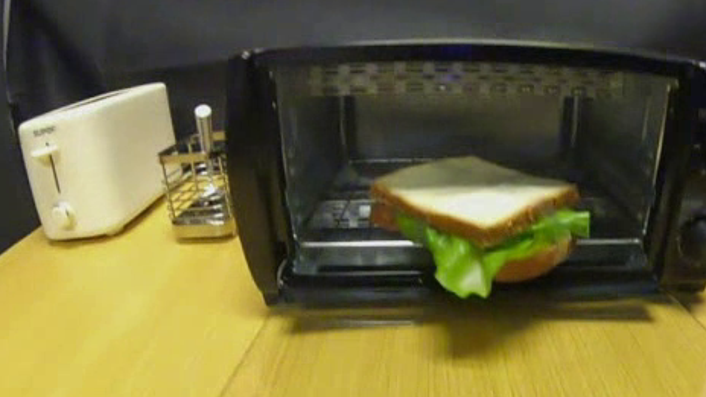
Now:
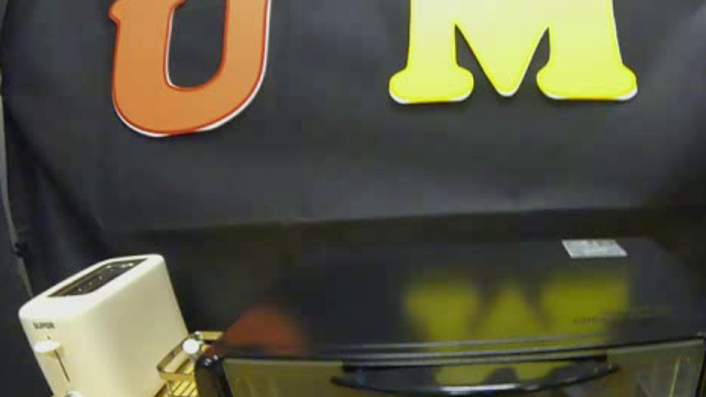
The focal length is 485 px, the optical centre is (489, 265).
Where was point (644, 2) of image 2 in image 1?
out of view
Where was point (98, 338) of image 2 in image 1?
[97, 141]
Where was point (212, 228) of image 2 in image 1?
[211, 63]
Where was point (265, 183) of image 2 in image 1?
[271, 25]
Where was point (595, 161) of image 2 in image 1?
[582, 19]
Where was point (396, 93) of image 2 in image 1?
out of view
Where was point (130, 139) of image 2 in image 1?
out of view
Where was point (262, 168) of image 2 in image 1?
[269, 11]
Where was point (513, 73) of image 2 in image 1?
out of view
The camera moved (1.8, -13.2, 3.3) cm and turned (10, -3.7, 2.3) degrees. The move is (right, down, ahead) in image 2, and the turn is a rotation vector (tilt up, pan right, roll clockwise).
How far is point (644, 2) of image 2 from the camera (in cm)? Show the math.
In image 1: out of view, so can't triangulate
Depth ≈ 54.4 cm
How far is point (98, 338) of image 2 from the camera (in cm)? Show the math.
In image 1: (97, 141)
Lens distortion: too large to triangulate
Depth ≈ 34.5 cm
